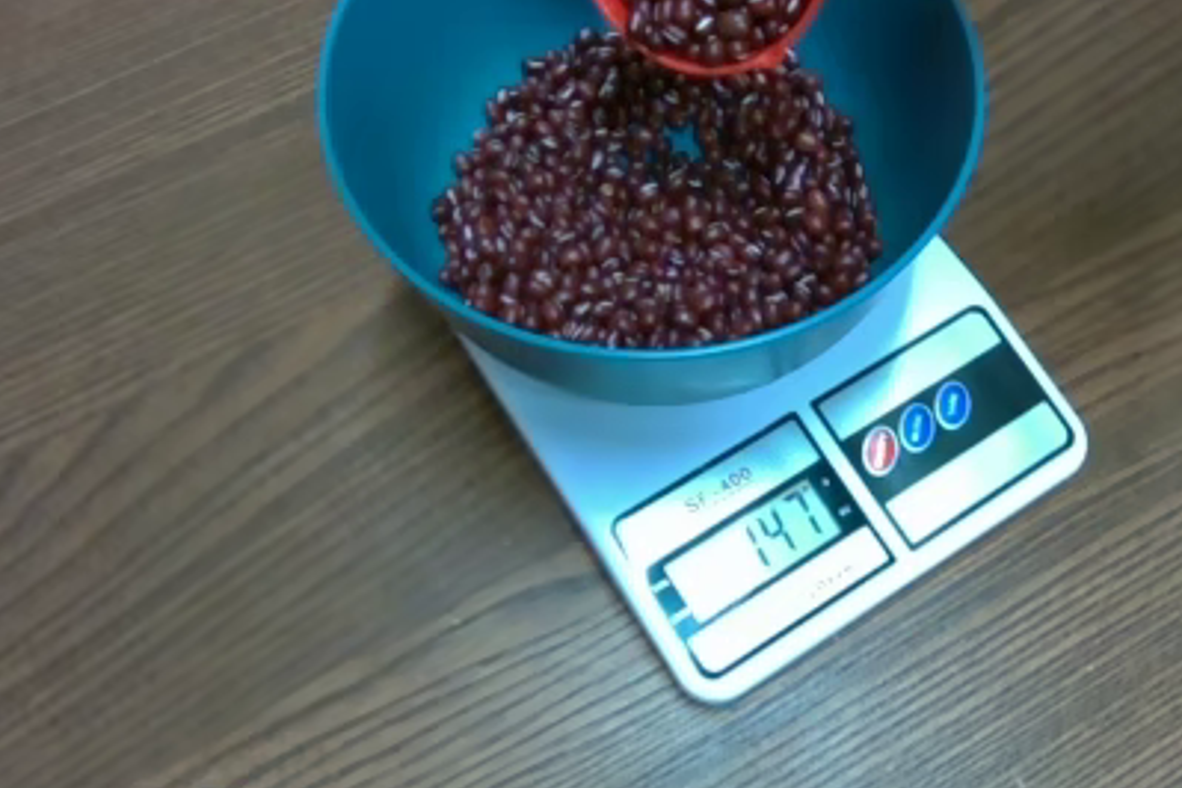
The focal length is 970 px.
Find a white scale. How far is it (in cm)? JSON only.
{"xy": [771, 502], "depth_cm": 29.1}
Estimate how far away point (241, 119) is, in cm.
35.9
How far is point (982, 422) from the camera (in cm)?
30.4
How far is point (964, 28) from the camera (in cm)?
24.7
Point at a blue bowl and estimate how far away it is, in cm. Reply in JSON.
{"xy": [436, 37], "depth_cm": 27.4}
